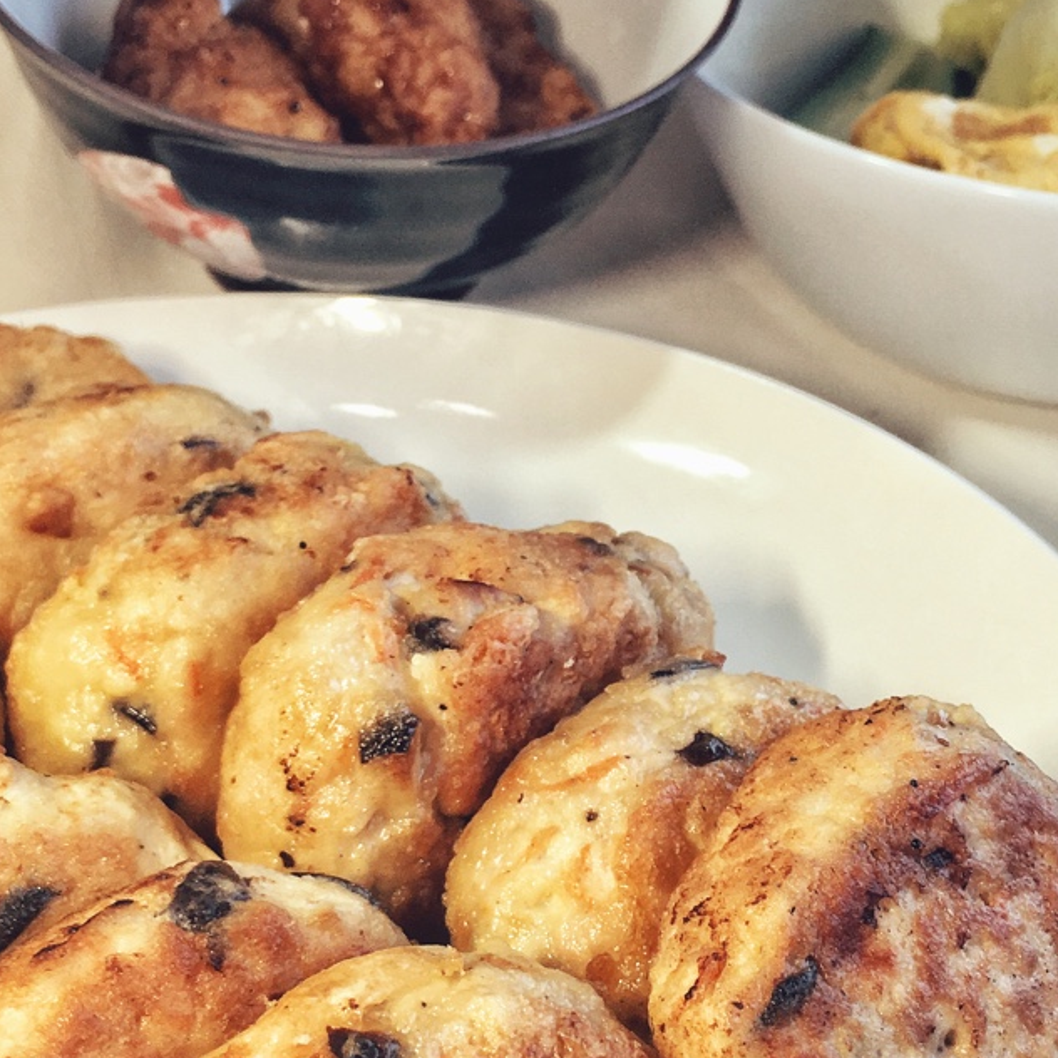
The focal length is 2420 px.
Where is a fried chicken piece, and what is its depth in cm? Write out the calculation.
Pixel: (208, 59)
Opposite edges: (121, 2), (335, 143)
Apparent span = √((335 − 121)² + (143 − 2)²) = 256 px
Real span ≈ 4.4 cm
Depth = focal length × real span / apparent span = 2420 × 4.4 / 256 = 41.6 cm
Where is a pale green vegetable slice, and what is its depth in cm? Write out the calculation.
Pixel: (869, 81)
Opposite edges: (790, 118), (936, 52)
Apparent span = √((936 − 790)² + (118 − 52)²) = 160 px
Real span ≈ 3.3 cm
Depth = focal length × real span / apparent span = 2420 × 3.3 / 160 = 49.9 cm
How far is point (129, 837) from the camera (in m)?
0.332
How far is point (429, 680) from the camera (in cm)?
34.1
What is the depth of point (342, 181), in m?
0.398
